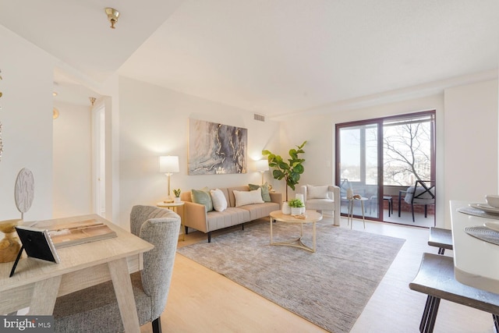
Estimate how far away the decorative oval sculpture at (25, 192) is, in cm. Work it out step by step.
Edges: (22, 168), (22, 216)
Physical size ≈ 27.1 cm
Size in pixels = 216 - 168 = 48 px
Focal length ≈ 210 px
Distance from the camera = focal length * physical size / size in pixels = 210 * 27.1 / 48 = 118.6 cm
